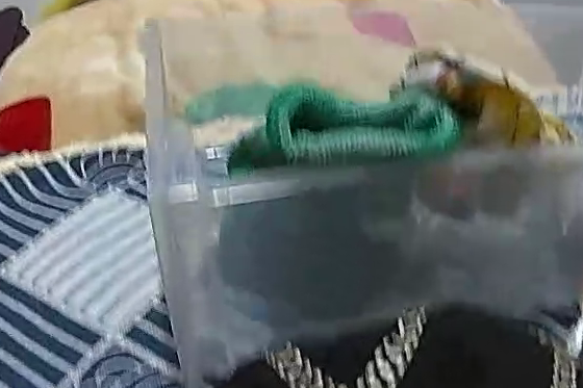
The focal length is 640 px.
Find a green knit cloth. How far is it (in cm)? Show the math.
Location: (310, 127)
Endpoints: (253, 130), (452, 111)
Size in the image = √((452 - 253)² + (130 - 111)²) = 200 px
True size ≈ 5.8 cm
Distance = focal length · true size / size in the image = 640 · 5.8 / 200 = 18.6 cm
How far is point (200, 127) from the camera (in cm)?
31.9
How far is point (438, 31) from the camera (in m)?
0.322
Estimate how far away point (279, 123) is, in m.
0.165
